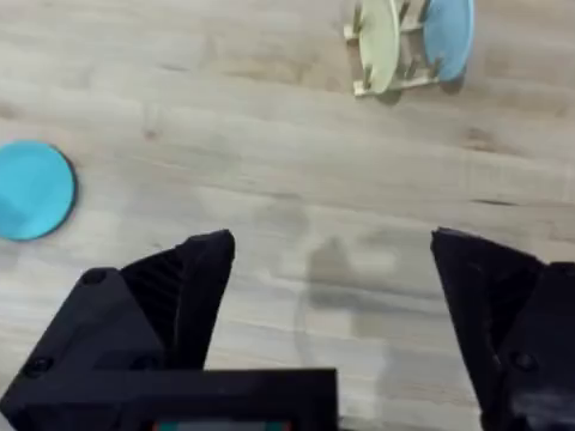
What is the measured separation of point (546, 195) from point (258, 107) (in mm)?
350

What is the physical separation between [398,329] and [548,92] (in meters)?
0.328

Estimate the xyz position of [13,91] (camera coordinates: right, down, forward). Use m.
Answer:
(-0.323, -0.148, 0.551)

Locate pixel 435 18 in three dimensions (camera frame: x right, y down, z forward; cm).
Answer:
(16.1, -21.6, 46.2)

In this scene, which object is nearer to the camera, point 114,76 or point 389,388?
point 389,388

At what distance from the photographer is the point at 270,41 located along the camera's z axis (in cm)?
52.5

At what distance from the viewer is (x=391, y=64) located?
1.362 feet

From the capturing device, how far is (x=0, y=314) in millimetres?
532

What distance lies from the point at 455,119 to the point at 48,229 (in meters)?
0.485

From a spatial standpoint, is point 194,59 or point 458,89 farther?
point 194,59

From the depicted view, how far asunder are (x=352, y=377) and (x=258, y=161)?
26.8 cm

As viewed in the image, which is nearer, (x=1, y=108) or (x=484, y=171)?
(x=484, y=171)

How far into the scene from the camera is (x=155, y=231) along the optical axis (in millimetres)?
520

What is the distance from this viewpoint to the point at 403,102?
50.3 centimetres

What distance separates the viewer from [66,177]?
1.738 ft

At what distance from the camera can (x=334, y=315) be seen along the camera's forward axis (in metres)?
0.492

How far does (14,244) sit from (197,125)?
24.9cm

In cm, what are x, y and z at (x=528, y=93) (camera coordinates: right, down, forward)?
(28.3, -14.3, 48.8)

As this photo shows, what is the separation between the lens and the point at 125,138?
20.96 inches

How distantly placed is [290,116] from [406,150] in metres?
0.141

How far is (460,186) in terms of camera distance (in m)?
0.488
